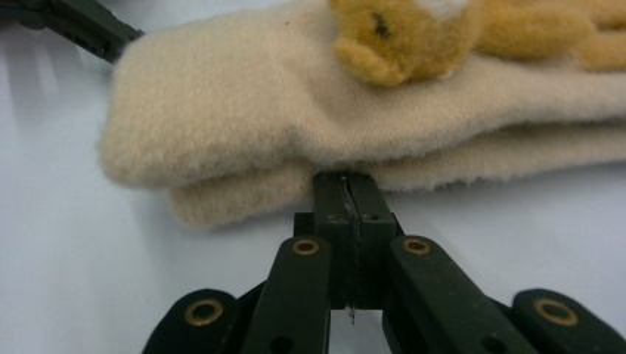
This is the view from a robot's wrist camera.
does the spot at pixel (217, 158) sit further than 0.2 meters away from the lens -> no
